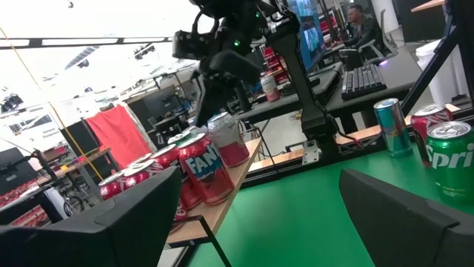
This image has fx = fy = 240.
1. If the green can at pixel (449, 139) were slid straight toward the red Coke can at pixel (165, 156), would it move right or left across the image?
left
2. To grab the red Coke can at pixel (165, 156), should the gripper head left or right in the camera's view?
left
